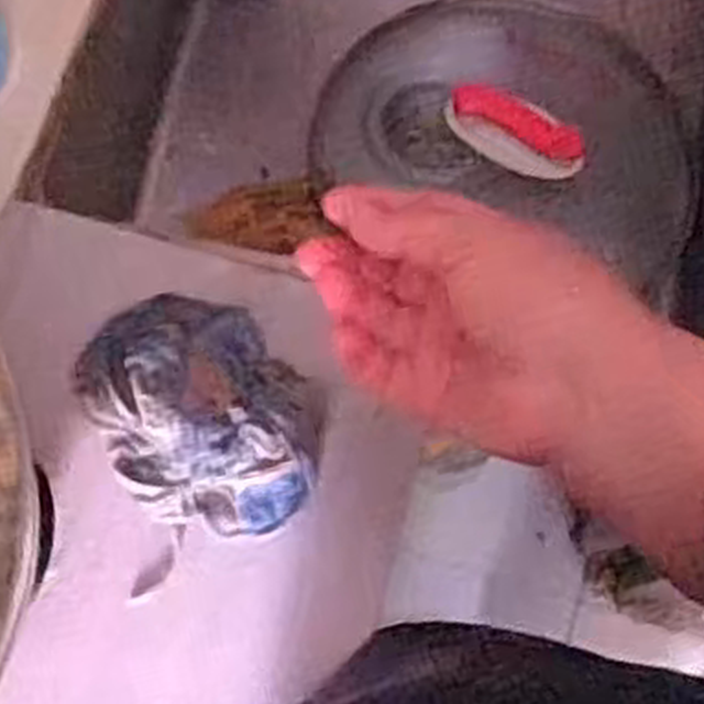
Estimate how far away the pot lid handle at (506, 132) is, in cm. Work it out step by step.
Opposite edges: (448, 101), (582, 168)
Actual span ≈ 11.7 cm
Span in the image = √((582 - 448)² + (168 - 101)²) = 150 px
Focal length ≈ 1210 px
Distance from the camera = focal length · actual span / span in the image = 1210 · 11.7 / 150 = 94.4 cm
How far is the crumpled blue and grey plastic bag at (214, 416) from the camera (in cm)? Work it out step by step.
Opposite edges: (86, 416), (324, 416)
Actual span ≈ 12.6 cm
Span in the image = 324 - 86 = 238 px
Distance from the camera = focal length · actual span / span in the image = 1210 · 12.6 / 238 = 64.1 cm
